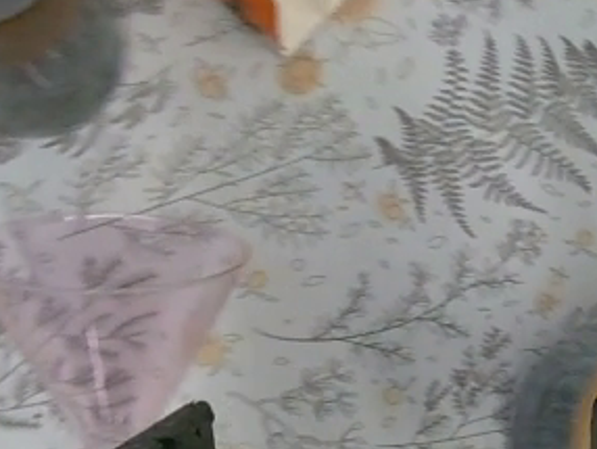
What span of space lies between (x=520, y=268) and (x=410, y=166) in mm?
79

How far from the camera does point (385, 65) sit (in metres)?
0.435

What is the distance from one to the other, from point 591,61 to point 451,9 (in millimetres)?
83

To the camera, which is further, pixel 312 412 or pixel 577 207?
pixel 577 207

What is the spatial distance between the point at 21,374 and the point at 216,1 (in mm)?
204

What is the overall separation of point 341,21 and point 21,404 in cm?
24.5

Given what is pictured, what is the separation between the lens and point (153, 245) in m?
0.408

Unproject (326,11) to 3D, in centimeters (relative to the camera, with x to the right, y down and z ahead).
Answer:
(1.6, -10.6, 42.8)

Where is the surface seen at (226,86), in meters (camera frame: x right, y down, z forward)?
(-0.034, -0.067, 0.425)

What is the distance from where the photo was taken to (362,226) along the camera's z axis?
1.377 ft

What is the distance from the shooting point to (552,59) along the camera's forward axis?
44.5cm

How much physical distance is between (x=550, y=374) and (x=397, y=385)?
83mm

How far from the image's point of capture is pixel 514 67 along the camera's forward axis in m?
0.442

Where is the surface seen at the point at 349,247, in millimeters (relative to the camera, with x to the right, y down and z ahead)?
(27, 12, 417)

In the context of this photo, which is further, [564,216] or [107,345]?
[564,216]

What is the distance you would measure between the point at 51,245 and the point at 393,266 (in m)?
0.165

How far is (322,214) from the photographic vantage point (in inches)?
16.48

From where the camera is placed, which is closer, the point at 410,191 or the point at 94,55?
the point at 94,55

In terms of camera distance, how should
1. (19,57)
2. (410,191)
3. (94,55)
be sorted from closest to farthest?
1. (19,57)
2. (94,55)
3. (410,191)

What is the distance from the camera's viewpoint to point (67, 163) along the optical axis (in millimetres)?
411

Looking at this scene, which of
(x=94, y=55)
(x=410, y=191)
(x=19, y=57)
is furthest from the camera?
(x=410, y=191)

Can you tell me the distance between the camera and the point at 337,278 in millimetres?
414

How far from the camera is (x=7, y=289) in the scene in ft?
1.308
